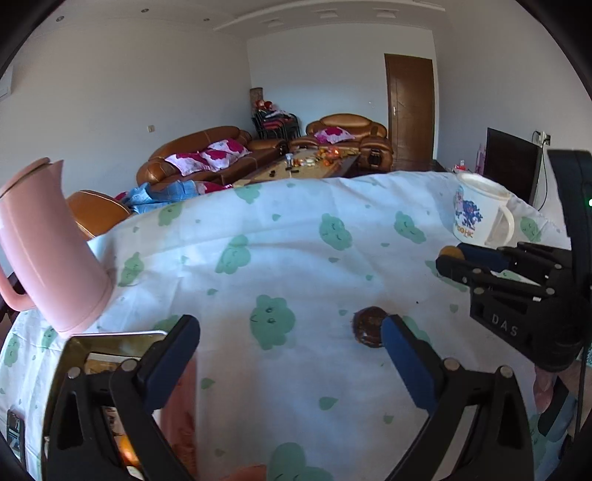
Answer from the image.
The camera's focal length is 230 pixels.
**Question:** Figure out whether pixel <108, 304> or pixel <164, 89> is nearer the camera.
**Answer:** pixel <108, 304>

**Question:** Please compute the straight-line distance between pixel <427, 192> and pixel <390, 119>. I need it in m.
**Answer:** 4.015

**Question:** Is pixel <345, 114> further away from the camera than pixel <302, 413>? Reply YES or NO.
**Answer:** YES

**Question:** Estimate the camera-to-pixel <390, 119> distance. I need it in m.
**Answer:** 3.247

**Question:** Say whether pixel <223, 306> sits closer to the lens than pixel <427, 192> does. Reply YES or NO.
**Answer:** YES

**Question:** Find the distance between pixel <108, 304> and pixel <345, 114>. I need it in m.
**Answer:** 3.985

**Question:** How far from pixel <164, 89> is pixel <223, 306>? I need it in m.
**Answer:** 3.212

